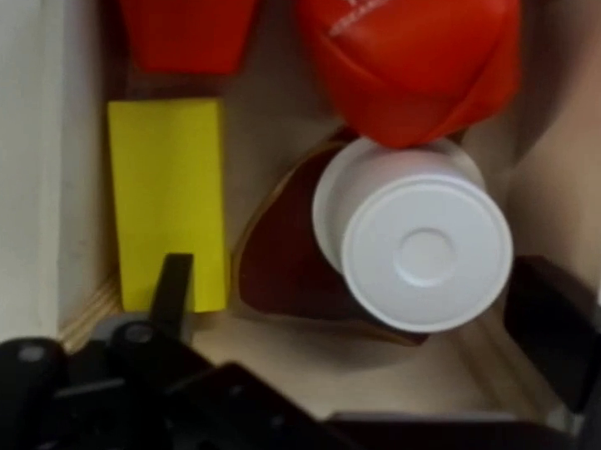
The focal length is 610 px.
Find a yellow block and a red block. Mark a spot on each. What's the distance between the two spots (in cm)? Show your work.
Yellow block: at (166, 191), depth ~ 16.3 cm
Red block: at (191, 3), depth ~ 14.9 cm
Offset across the image ~ 4.6 cm
Depth offset = 16.3 - 14.9 = 1.4 cm
Total distance = sqrt(offset across the image**2 + depth offset**2) = sqrt(4.6**2 + 1.4**2) = 4.8 cm
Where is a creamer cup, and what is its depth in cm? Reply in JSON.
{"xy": [427, 257], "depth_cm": 13.6}
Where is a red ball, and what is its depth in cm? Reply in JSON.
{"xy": [412, 25], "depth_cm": 13.4}
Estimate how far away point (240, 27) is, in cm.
15.0
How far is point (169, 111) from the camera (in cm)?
15.9
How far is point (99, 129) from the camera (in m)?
0.160
